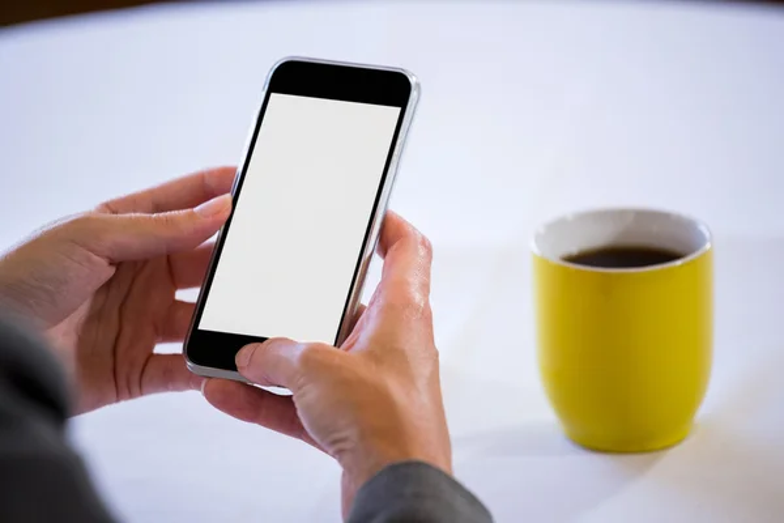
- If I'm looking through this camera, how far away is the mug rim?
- About 72.3 cm.
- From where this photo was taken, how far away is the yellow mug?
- About 68.1 cm.
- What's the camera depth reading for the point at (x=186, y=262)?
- About 77.8 cm.
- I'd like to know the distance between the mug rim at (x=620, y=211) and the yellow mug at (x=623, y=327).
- About 6.4 cm.
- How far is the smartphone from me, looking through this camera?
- About 70.4 cm.
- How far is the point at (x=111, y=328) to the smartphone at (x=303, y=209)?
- About 12.0 cm.
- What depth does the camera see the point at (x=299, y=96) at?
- About 72.1 cm.
